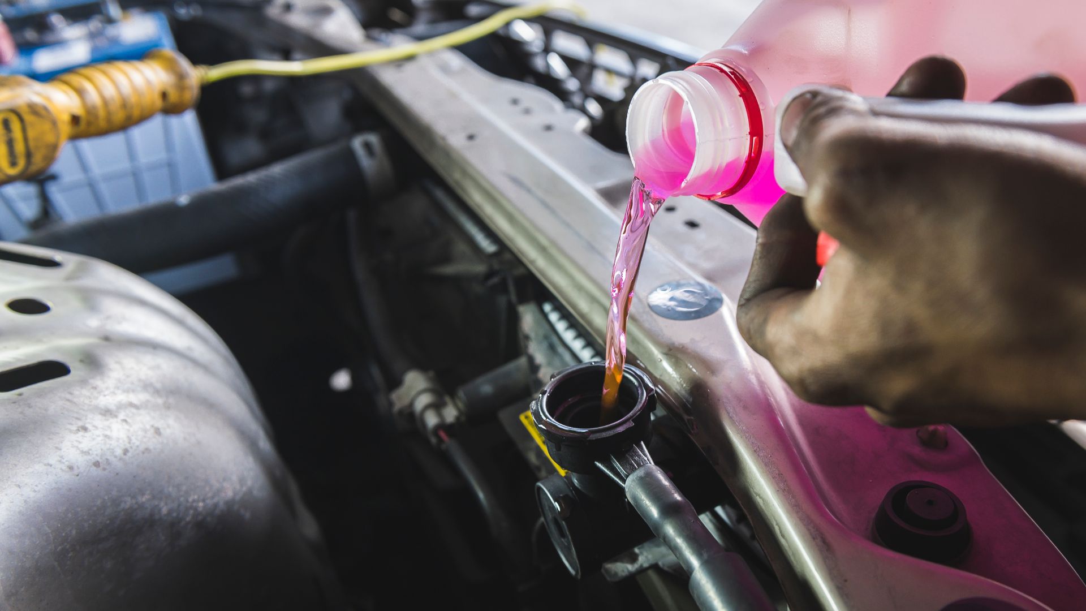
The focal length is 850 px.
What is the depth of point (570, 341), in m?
0.47
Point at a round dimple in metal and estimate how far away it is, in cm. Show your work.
Pixel: (684, 300)
Opposite edges: (649, 300), (723, 300)
Apparent size = 723 - 649 = 74 px
True size ≈ 3.6 cm
Depth = focal length * true size / apparent size = 850 * 3.6 / 74 = 41.4 cm
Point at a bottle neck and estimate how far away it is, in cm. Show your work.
Pixel: (696, 132)
Opposite edges: (637, 174), (754, 90)
Apparent size = sqrt((754 - 637)^2 + (174 - 90)^2) = 144 px
True size ≈ 5.7 cm
Depth = focal length * true size / apparent size = 850 * 5.7 / 144 = 33.6 cm
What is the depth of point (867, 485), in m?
0.33
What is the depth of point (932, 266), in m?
0.22
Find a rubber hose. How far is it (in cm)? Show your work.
Pixel: (215, 213)
Opposite edges: (26, 242), (362, 174)
Apparent size = sqrt((362 - 26)^2 + (242 - 174)^2) = 343 px
True size ≈ 25.7 cm
Depth = focal length * true size / apparent size = 850 * 25.7 / 343 = 63.7 cm
